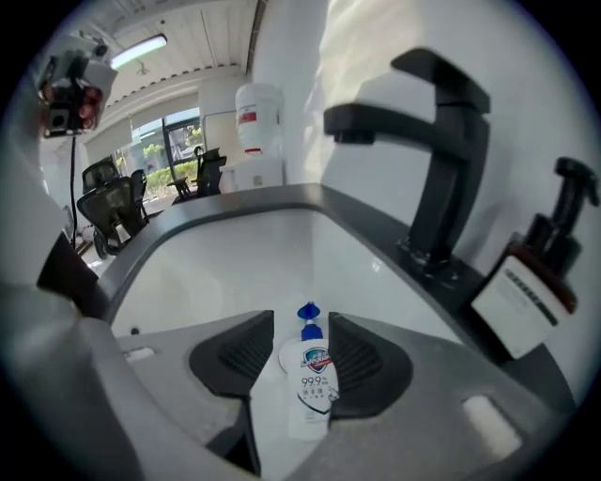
[INFO] the sink near (221,259) z-depth: 0.244 meters
[INFO] depth at point (362,260): 0.161 meters
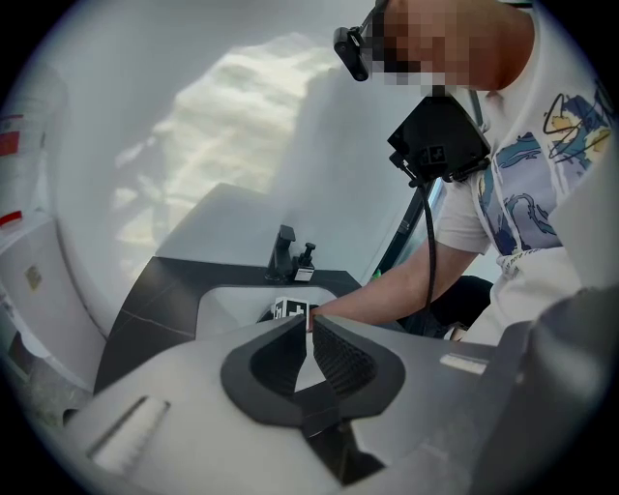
[INFO] point (367,254) z-depth: 0.767 meters
[INFO] depth at point (390,187): 0.613 meters
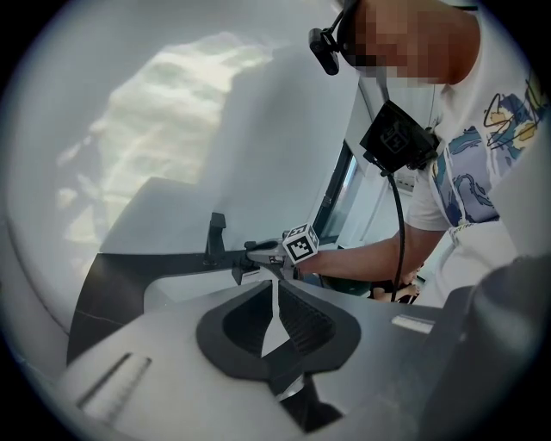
[INFO] point (207,117) z-depth: 0.298 meters
[INFO] depth at the plain white wall near (215,113): 0.304 meters
